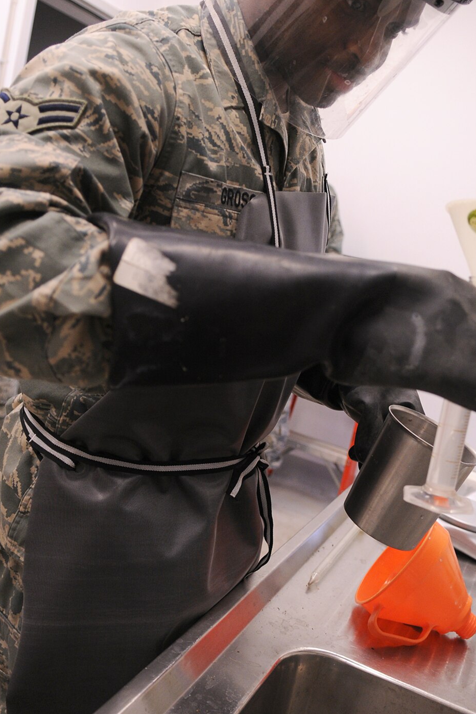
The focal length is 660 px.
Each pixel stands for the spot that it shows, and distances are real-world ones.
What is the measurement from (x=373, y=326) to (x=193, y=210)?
16.1 inches

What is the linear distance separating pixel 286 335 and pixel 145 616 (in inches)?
23.7

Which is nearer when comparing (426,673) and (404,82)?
(426,673)

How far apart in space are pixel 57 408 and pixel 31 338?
38 cm

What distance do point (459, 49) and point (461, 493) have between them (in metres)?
3.00

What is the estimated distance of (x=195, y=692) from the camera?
33.3 inches

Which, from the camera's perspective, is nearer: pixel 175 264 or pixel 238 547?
pixel 175 264

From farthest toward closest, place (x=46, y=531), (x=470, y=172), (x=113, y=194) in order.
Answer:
(x=470, y=172)
(x=46, y=531)
(x=113, y=194)

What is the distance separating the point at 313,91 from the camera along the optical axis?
1.06 m

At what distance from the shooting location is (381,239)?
13.5ft

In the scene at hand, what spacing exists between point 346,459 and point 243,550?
2.82 metres

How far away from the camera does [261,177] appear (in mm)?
1040

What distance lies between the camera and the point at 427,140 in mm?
3968

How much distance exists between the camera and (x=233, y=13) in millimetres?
1013

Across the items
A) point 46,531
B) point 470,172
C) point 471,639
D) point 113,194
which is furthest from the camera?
point 470,172

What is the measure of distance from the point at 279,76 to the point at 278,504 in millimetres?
3177

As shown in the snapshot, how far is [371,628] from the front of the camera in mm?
1067

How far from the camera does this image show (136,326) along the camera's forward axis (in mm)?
607

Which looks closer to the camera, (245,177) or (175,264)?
(175,264)

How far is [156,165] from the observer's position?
929mm

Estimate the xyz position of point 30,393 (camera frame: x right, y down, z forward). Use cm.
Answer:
(-32, 6, 104)

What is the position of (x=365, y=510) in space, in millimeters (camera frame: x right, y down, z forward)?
(200, 241, 1031)

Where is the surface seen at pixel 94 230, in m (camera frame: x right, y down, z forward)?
(-0.14, -0.12, 0.65)
